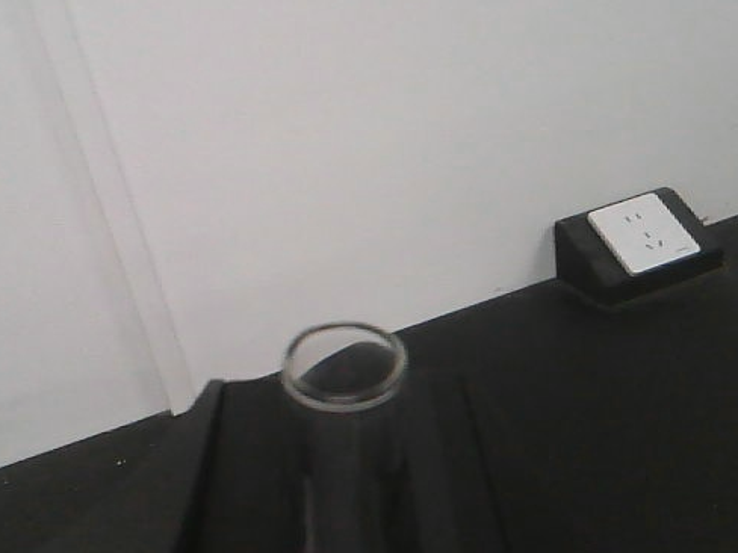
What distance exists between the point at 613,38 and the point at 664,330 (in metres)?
0.303

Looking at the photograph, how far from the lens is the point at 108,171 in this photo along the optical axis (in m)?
0.638

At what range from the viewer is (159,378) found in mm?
725

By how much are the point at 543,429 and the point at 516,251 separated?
0.250 m

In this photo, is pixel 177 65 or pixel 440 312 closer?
pixel 177 65

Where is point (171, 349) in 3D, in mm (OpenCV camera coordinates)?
(-190, 71, 717)

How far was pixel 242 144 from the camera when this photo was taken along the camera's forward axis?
0.676 m

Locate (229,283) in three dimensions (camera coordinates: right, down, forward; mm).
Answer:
(-136, 7, 720)

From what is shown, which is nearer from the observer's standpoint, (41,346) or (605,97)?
(41,346)

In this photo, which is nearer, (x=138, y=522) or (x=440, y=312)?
(x=138, y=522)

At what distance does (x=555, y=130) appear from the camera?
79.3 cm

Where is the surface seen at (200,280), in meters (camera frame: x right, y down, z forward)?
(-0.161, 0.004, 0.708)

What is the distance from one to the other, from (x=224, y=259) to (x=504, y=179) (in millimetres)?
305

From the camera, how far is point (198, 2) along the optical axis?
2.033ft

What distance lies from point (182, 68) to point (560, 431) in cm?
44.2

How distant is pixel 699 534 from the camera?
0.520 m

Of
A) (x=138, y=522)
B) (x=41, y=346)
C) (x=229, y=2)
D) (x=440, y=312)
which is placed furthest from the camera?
(x=440, y=312)

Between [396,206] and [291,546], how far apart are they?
682 mm

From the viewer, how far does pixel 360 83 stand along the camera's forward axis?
69.7 cm

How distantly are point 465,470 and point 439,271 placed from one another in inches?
28.06

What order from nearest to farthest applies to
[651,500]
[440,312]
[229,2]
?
[651,500], [229,2], [440,312]

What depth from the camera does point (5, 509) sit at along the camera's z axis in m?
0.644

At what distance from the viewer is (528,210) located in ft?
2.682
